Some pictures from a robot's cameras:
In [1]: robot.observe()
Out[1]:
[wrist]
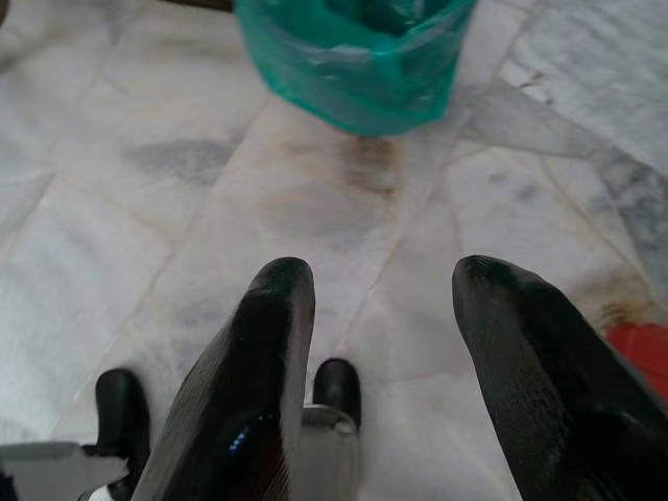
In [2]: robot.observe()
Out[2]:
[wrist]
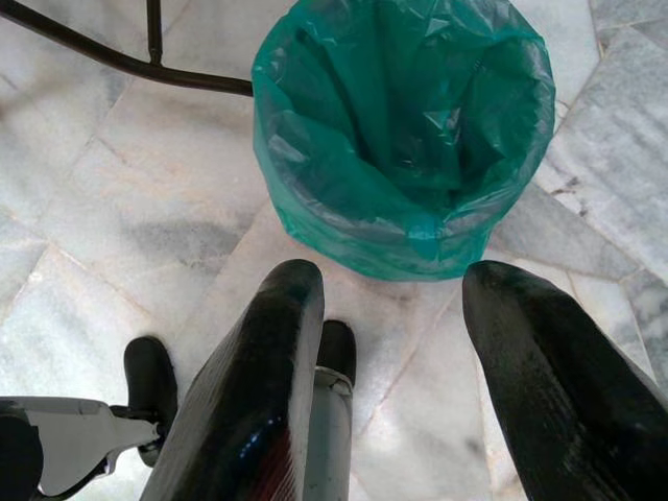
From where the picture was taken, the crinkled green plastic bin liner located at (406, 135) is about 555 millimetres away.
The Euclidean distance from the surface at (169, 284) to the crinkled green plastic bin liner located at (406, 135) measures 425 millimetres.
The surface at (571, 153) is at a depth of 662 millimetres.
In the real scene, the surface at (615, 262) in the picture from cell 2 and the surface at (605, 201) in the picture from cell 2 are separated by 94 millimetres, point to point.
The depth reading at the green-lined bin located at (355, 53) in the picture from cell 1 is 426 millimetres.
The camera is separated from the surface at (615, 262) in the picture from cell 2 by 638 millimetres.
